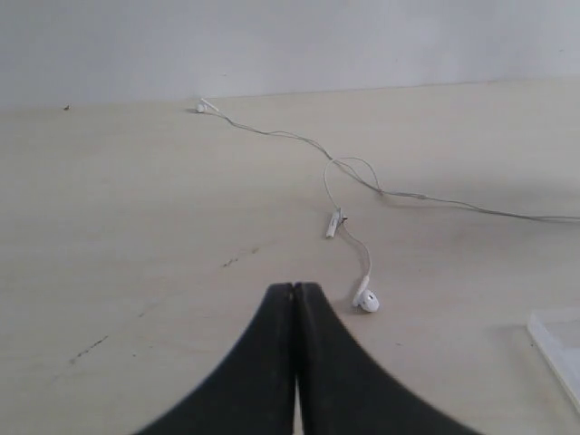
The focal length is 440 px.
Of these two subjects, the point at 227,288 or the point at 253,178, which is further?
the point at 253,178

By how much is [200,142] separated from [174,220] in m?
0.16

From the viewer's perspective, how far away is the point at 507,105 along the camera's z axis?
24.80 inches

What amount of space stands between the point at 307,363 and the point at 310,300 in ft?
0.07

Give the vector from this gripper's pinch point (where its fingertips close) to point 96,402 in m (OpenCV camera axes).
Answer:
(-0.122, 0.097, 0.164)

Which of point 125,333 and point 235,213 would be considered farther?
point 235,213

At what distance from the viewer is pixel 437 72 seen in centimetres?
68.8

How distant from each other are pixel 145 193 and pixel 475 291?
1.083ft

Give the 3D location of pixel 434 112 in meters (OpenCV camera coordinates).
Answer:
(0.201, -0.116, 0.616)

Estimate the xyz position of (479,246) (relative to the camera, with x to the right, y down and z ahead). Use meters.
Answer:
(0.168, 0.043, 0.395)

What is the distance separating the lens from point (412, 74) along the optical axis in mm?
686

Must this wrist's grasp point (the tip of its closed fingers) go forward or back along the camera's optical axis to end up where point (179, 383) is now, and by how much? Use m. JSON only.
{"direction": "forward", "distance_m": 0.173}

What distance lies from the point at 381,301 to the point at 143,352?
0.18m

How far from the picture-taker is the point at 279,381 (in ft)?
0.24

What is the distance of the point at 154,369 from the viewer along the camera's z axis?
30.2 cm

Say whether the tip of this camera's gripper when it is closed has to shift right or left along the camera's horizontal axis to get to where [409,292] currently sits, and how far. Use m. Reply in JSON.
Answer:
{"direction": "right", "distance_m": 0.093}

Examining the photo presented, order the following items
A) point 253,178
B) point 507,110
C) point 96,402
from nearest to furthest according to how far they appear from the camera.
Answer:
1. point 96,402
2. point 253,178
3. point 507,110

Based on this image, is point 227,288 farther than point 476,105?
No

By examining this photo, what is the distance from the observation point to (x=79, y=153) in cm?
54.6

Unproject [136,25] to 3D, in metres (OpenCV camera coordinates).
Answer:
(-0.203, -0.229, 0.601)

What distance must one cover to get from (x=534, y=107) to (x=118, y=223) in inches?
22.00

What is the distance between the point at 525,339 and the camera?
1.033ft

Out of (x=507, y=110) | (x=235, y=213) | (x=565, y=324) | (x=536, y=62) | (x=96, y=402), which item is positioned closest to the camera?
(x=96, y=402)

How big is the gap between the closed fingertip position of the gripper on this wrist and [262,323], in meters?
0.03

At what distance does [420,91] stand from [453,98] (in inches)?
1.96

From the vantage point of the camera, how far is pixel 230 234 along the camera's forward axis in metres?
0.41

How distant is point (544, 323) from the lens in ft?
1.07
